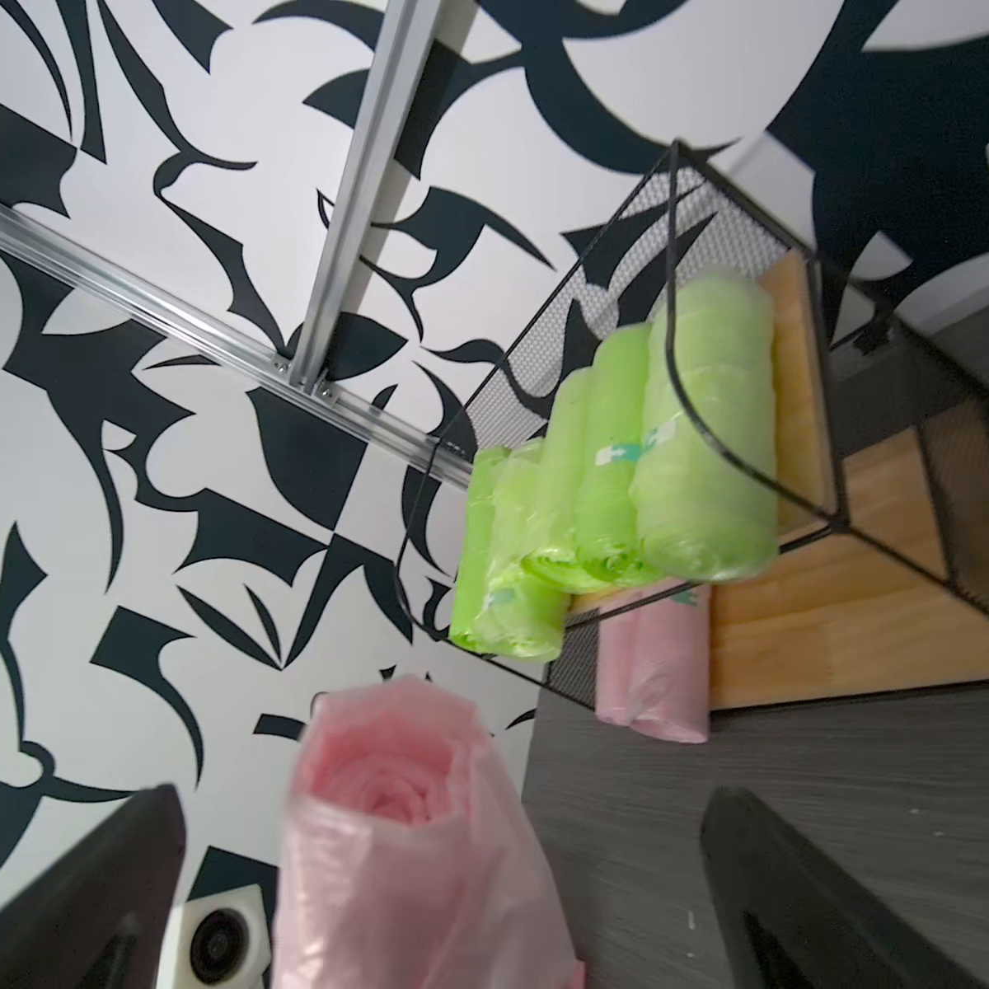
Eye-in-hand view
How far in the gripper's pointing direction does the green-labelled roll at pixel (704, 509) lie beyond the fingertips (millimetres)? Something like 127 mm.
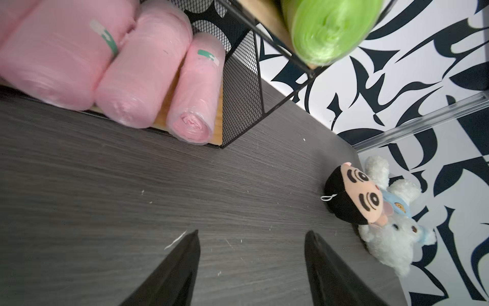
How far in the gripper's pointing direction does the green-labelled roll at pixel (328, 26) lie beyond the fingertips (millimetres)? Something like 39 mm.
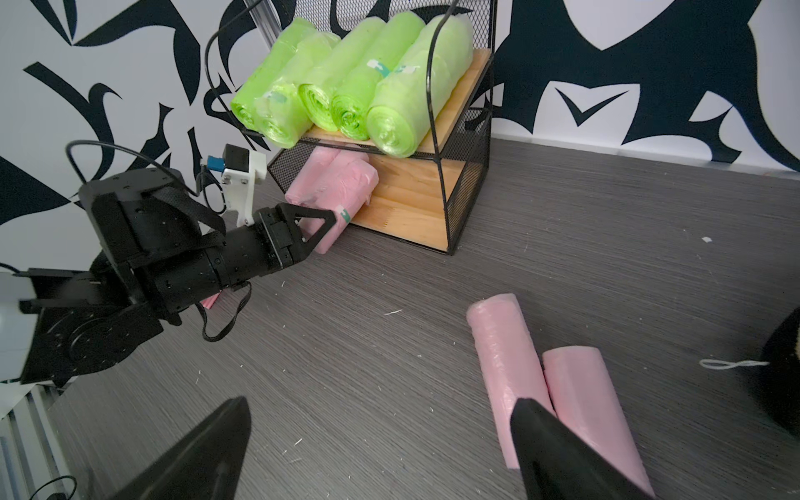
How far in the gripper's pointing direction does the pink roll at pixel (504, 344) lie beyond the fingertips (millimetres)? Something like 141 mm.
